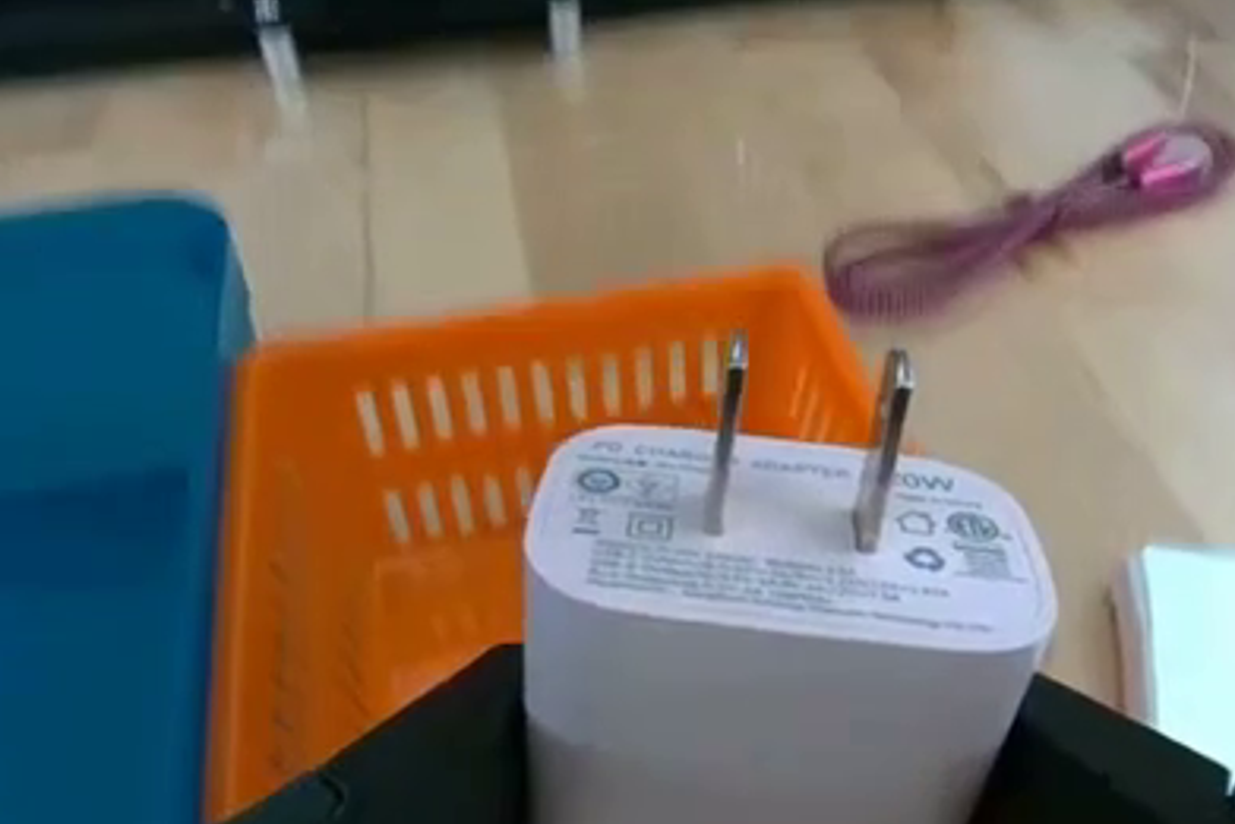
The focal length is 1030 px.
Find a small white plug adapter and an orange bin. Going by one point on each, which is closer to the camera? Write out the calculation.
Small white plug adapter: at (791, 588), depth ~ 7.7 cm
Orange bin: at (405, 421), depth ~ 22.3 cm
Comparison: 7.7 < 22.3
Closer: small white plug adapter
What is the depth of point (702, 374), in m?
0.214
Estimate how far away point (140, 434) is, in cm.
24.3
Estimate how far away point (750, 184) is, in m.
0.328
